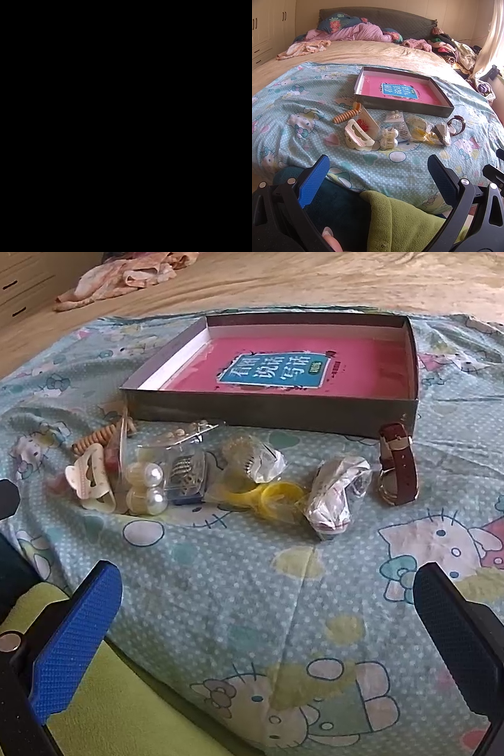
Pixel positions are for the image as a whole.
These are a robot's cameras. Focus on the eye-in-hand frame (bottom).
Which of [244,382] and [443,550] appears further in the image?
[244,382]

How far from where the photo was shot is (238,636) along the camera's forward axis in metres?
0.227

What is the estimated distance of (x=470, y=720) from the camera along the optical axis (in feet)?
0.525

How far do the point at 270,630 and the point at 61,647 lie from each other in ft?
0.531

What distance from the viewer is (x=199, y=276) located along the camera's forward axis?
90.6 cm

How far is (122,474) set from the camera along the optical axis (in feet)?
0.983

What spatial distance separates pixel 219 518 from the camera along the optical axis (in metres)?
0.281

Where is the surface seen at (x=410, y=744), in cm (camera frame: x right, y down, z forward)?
(9.4, 15.3, 17.3)

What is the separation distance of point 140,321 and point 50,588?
607 mm

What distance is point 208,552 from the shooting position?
0.260 metres

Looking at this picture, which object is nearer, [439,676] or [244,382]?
[439,676]

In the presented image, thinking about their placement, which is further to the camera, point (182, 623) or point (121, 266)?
point (121, 266)

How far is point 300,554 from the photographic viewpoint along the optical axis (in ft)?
0.811

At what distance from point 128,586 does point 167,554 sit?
0.042 metres

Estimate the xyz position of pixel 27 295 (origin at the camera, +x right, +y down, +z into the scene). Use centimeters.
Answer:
(-154.7, -134.6, 179.2)

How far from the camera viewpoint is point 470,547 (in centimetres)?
22.1

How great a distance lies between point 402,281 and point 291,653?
0.785m
